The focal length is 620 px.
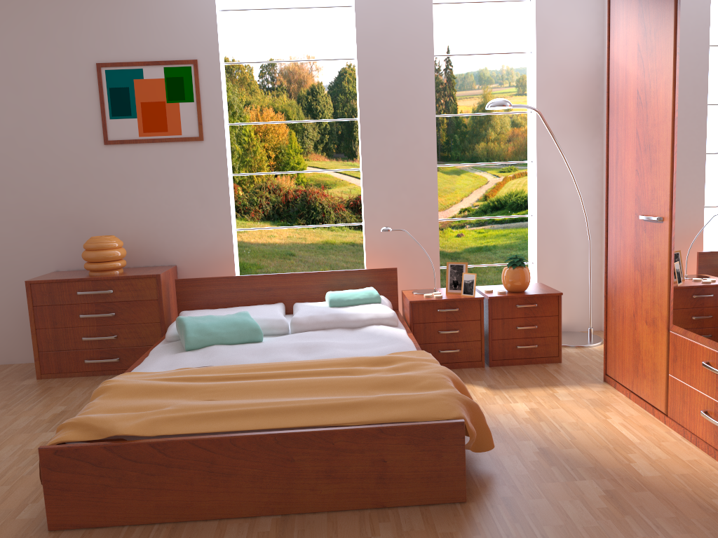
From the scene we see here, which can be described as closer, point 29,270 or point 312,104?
point 29,270

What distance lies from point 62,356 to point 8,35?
6.79 feet

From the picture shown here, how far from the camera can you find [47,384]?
3734 millimetres

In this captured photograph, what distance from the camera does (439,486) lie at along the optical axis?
215 cm

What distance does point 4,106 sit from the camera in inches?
158

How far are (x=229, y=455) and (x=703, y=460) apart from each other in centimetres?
179

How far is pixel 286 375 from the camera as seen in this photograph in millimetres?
2586

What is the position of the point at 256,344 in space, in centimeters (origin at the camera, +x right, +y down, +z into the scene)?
(-53, 39, 319)

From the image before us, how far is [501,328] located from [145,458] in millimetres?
2238

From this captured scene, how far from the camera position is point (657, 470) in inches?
91.8

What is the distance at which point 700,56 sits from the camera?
2.35 meters

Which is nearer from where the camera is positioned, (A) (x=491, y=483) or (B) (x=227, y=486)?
(B) (x=227, y=486)

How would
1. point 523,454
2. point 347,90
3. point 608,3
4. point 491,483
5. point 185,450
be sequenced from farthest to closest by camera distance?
point 347,90 → point 608,3 → point 523,454 → point 491,483 → point 185,450

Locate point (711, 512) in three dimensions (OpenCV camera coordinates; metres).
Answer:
(1.15, 0.80, 2.03)

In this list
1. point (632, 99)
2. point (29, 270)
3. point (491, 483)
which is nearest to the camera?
point (491, 483)

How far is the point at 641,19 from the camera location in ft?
9.08

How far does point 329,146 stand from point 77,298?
313 cm

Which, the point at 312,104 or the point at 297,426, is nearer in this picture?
the point at 297,426

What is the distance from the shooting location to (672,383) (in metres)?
2.69

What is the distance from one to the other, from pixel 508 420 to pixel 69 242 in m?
3.05

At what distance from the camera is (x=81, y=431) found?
2155 mm

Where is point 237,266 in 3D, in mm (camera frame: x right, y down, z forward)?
(-848, -17, 4332)

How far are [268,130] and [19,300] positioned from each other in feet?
9.40
